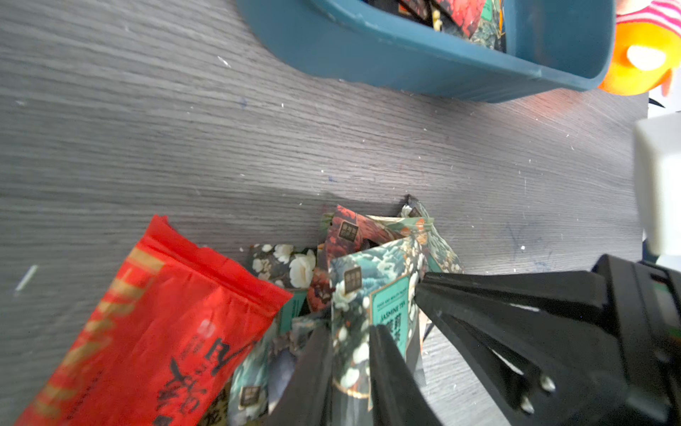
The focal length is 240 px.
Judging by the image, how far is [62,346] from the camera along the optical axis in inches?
3.43

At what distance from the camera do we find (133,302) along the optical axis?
0.078 metres

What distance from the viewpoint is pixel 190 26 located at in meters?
0.103

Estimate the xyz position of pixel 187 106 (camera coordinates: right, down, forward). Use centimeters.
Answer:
(-6.8, -4.1, 10.3)

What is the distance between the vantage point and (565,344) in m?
0.085

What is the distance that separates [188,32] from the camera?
0.102 meters

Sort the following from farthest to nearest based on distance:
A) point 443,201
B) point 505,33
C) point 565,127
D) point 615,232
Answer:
point 615,232
point 565,127
point 505,33
point 443,201

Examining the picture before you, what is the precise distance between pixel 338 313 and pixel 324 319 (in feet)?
0.038

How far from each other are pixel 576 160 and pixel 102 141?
0.414m

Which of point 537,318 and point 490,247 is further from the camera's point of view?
point 490,247

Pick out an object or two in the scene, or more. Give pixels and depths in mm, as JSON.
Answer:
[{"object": "storage box", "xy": [405, 63], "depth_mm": 105}]

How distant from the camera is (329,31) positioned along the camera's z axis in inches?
3.25

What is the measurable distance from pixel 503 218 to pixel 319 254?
18.2cm

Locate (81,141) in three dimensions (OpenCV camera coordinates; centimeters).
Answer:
(-9.8, -2.3, 8.8)

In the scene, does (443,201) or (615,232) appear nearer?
(443,201)

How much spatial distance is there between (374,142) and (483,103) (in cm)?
11.6

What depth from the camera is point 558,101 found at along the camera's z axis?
0.260 metres

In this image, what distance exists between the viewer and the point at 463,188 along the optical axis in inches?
7.40
